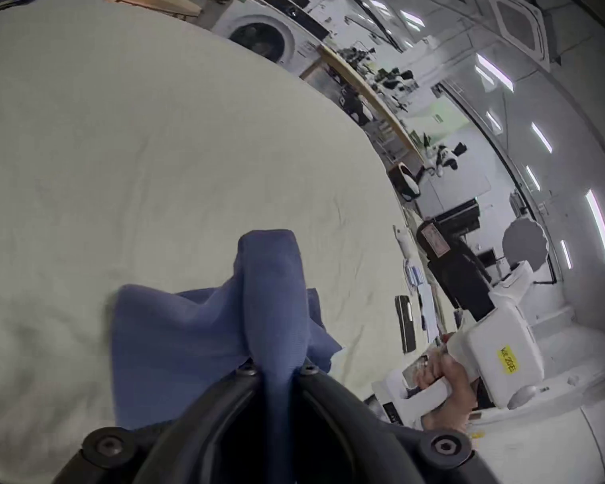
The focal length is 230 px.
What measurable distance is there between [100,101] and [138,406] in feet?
1.313

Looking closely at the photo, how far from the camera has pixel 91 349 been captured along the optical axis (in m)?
0.127

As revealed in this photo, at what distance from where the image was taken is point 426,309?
738mm

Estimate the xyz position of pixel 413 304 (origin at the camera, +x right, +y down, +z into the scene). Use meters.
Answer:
(0.367, 0.198, 0.672)

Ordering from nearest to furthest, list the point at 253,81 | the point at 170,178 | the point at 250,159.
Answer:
the point at 170,178
the point at 250,159
the point at 253,81

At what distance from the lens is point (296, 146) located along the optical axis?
53.2cm

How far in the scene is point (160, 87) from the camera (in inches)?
11.61

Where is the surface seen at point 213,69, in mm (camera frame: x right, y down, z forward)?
(-207, -443, 437)

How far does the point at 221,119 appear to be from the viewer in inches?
14.80

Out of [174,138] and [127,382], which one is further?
[174,138]

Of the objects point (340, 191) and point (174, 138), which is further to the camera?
point (340, 191)

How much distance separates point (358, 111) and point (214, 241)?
4530 millimetres

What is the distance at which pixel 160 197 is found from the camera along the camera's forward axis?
23.9 cm

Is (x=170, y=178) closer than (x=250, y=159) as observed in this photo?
Yes

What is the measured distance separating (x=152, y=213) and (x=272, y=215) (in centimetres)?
19.3

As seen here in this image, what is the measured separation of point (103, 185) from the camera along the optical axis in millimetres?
186

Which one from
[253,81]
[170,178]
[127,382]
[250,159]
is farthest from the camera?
[253,81]

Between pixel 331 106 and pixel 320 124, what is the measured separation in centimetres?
37.0

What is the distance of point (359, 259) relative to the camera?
20.80 inches

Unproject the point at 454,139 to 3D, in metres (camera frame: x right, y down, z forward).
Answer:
(3.257, -2.160, 3.850)

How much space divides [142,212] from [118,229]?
0.119 ft

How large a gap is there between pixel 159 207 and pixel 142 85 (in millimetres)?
256

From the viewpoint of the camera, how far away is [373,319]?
1.575 ft
